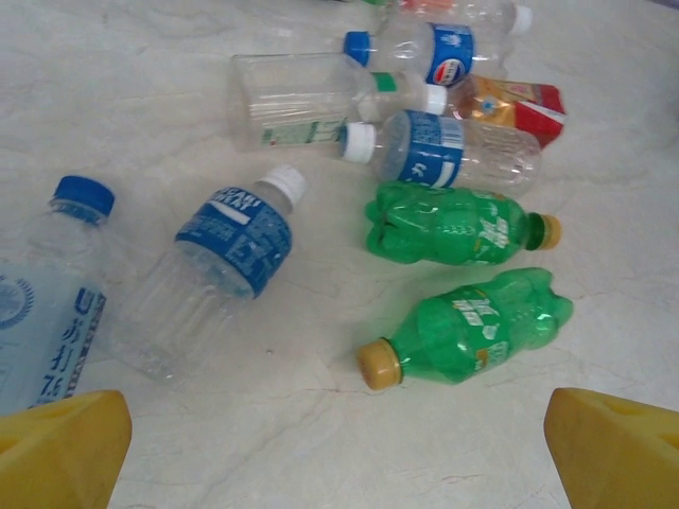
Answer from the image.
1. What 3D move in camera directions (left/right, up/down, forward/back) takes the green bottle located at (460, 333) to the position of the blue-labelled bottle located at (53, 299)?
226 millimeters left, 27 millimeters up and 50 millimeters back
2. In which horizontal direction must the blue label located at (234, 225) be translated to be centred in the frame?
right
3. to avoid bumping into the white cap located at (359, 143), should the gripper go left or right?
left
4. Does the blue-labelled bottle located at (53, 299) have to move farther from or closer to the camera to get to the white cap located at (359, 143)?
farther
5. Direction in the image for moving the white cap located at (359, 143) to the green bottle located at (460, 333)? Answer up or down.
down
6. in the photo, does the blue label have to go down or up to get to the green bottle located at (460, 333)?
down
